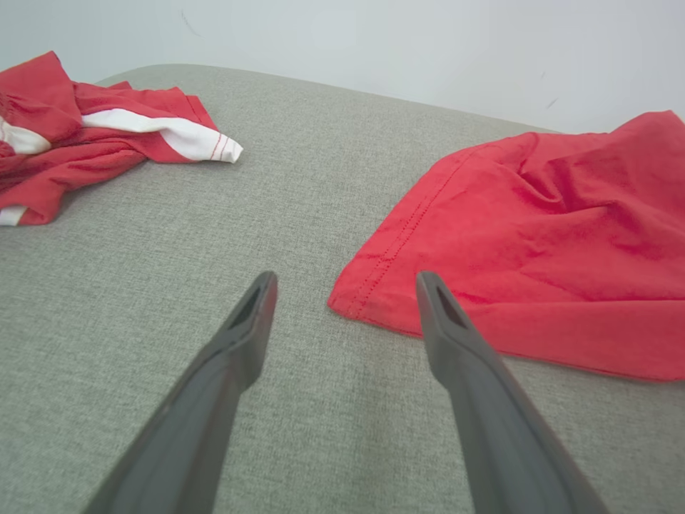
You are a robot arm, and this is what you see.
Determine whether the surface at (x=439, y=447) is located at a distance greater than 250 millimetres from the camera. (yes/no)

No

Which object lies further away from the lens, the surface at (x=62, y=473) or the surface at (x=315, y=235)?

The surface at (x=315, y=235)

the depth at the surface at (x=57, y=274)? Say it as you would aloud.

One hundred seventy-four millimetres

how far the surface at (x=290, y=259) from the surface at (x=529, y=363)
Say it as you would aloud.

One hundred thirty-six millimetres

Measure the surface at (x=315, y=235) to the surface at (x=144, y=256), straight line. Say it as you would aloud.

Ninety-five millimetres

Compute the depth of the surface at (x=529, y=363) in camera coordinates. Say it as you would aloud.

One hundred sixty-eight millimetres

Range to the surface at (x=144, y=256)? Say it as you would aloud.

One hundred eighty-six millimetres

